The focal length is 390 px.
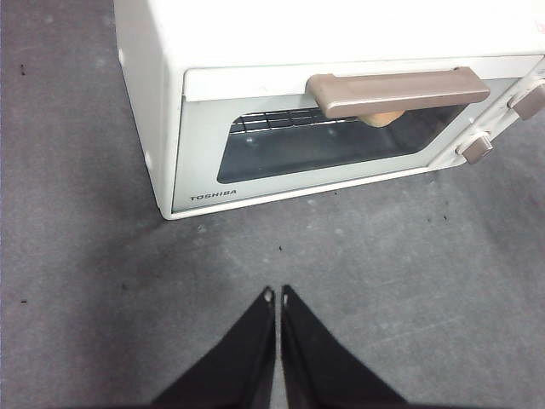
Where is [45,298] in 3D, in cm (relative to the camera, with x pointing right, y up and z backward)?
(-18.3, -7.4, -30.5)

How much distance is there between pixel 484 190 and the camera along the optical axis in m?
0.513

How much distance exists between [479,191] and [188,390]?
0.522m

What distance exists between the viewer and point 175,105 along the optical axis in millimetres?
221

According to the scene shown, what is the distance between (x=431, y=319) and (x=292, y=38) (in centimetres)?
31.0

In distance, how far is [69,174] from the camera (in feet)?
1.183

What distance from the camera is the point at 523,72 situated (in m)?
0.320

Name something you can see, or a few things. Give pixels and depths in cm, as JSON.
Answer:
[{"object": "oven", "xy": [341, 102], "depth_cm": 22.2}]

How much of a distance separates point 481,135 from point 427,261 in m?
0.145

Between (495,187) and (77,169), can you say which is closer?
(77,169)

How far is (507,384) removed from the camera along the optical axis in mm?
383

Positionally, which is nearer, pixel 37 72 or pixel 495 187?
pixel 37 72

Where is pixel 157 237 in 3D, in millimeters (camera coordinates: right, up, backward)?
(-112, -30, -355)

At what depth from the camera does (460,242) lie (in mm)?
456

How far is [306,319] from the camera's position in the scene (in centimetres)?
9.5

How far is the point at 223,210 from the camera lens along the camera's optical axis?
0.387m

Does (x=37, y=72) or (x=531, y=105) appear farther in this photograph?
(x=37, y=72)

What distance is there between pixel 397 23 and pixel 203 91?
0.141 m
